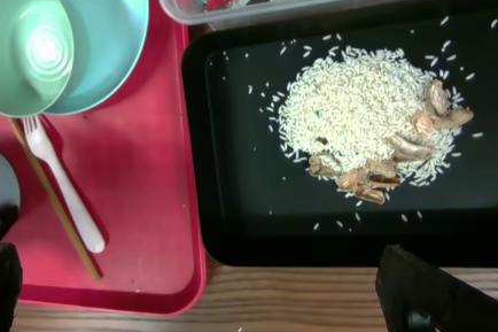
Estimate the distance from the fingertips to the black tray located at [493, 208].
A) 16 cm B) 29 cm
=> B
Is the white fork positioned to the left or right of the gripper in this frame?
A) right B) left
=> B
Tell me how much farther the gripper must advance to line up with the white fork.
A) 74 cm B) 36 cm C) 52 cm D) 25 cm
=> D
